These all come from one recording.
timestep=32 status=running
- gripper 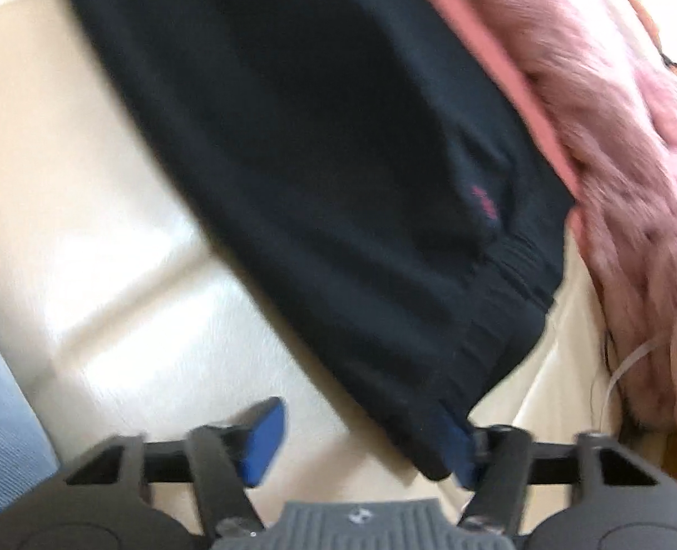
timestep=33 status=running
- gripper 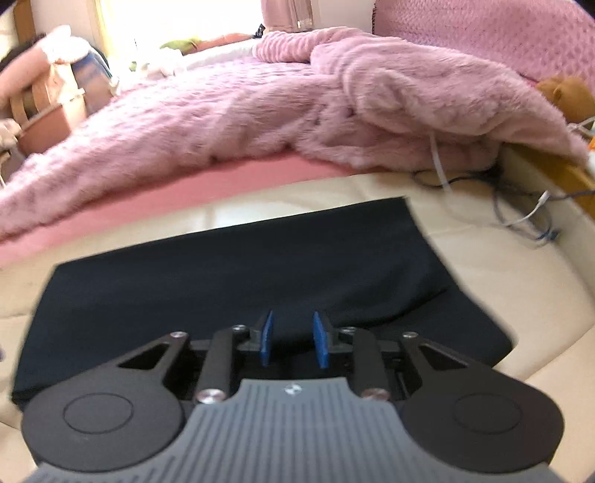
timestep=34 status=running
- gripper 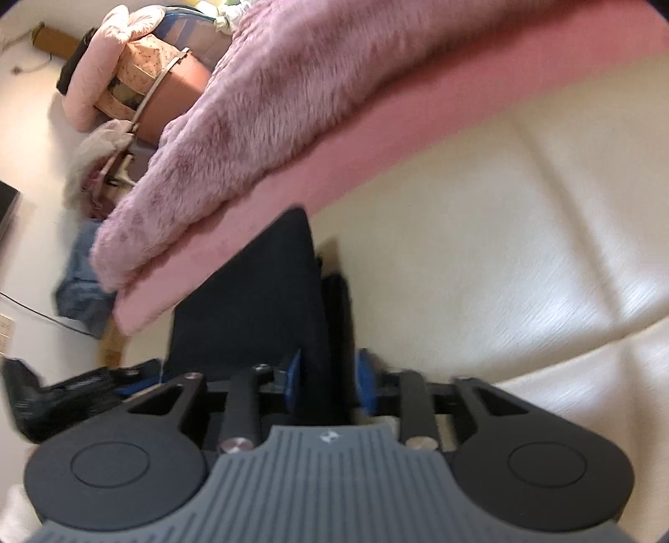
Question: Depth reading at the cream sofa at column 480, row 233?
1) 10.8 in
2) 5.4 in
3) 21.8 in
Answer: 2

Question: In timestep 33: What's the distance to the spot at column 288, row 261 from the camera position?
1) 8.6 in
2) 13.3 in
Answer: 1

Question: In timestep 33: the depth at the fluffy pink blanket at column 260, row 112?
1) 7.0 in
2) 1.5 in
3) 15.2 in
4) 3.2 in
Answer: 3

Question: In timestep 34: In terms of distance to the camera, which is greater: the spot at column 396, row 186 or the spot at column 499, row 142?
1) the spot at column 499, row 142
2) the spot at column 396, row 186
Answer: 2

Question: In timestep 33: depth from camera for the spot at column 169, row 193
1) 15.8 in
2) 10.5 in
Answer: 1

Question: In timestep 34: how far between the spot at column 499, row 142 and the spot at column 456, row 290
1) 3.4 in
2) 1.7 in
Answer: 1

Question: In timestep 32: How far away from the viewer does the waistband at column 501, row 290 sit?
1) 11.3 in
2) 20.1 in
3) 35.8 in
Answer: 1

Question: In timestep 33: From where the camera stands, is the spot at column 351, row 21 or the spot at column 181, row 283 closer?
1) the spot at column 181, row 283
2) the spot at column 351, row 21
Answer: 1

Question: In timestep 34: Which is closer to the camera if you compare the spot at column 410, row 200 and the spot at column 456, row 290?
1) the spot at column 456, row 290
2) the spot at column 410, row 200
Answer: 1

